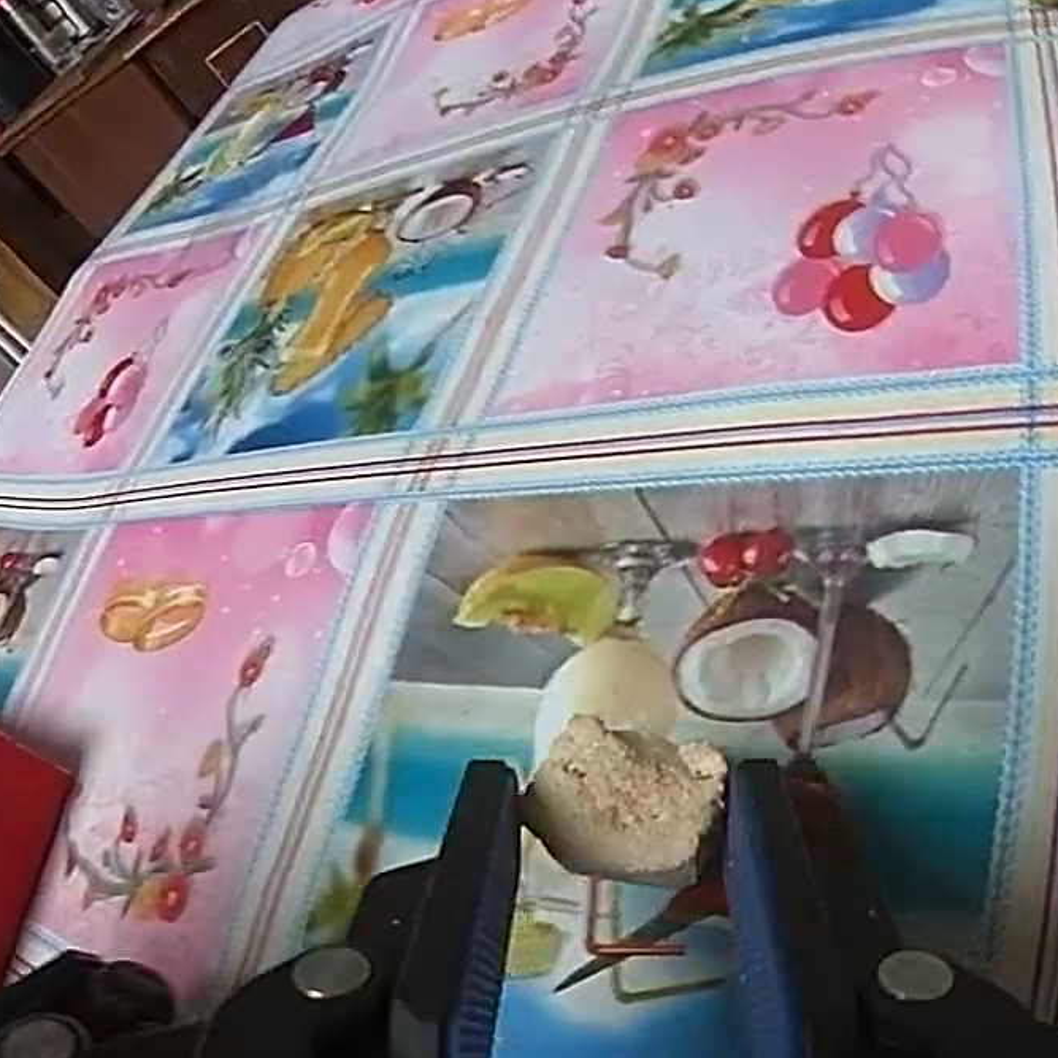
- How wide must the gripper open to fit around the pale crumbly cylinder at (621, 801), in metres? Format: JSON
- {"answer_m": 0.025}
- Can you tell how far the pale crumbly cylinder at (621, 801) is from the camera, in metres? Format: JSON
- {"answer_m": 0.122}
